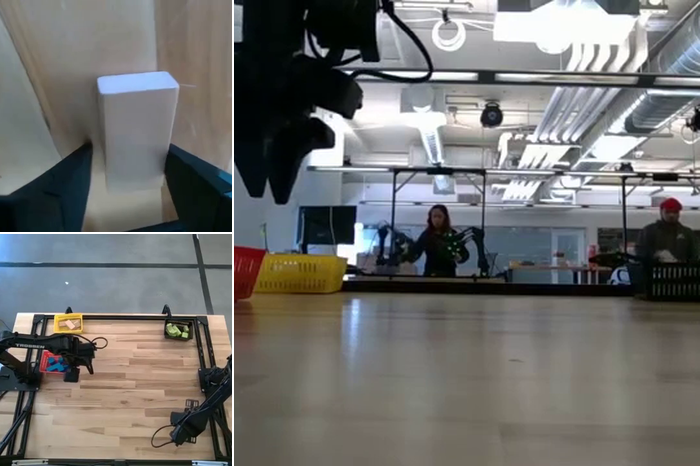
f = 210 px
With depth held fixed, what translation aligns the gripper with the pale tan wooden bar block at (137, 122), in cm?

0.1 cm right and 2.4 cm up

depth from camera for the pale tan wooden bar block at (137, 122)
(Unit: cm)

8.3 cm

